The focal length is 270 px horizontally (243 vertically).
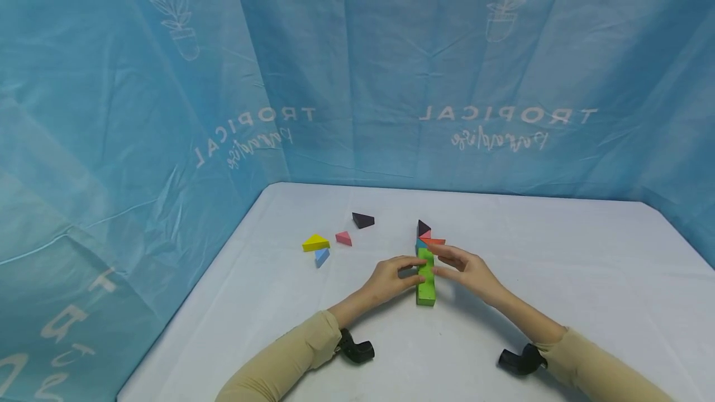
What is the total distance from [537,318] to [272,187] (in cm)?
69.1

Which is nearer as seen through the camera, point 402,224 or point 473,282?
point 473,282

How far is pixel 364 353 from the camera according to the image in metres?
0.41

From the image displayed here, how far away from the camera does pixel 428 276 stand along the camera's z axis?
19.97 inches

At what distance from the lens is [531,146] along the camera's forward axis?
650 mm

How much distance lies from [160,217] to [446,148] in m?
0.62

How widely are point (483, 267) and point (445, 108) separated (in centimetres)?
41.0

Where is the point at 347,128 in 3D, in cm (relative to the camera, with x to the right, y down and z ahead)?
(-4.1, -20.1, 68.2)

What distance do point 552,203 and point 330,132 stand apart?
0.61 metres

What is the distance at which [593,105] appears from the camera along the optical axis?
0.56 meters

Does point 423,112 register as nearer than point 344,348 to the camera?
No

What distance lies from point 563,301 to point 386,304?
0.31 m

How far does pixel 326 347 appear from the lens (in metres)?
0.40

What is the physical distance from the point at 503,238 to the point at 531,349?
249 mm

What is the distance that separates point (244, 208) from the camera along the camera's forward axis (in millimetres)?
694

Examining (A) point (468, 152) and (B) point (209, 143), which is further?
(A) point (468, 152)

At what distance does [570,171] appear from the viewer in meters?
0.69

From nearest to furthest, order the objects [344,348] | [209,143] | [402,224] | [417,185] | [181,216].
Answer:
[344,348]
[181,216]
[209,143]
[402,224]
[417,185]

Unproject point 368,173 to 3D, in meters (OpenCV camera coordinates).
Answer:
(0.014, -0.085, 0.771)

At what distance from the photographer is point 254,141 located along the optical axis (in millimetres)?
683

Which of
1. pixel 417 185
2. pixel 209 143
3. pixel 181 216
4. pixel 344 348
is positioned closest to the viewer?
pixel 344 348

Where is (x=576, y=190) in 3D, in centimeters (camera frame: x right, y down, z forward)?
(56.8, -2.8, 72.4)

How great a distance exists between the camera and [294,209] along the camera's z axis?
70.2cm
